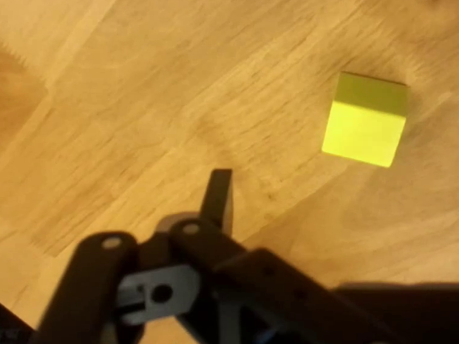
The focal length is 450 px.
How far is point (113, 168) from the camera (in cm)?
29.6
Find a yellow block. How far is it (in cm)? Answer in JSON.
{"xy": [365, 122], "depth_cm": 21.2}
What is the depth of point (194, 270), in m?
0.11
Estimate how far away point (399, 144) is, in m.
0.24
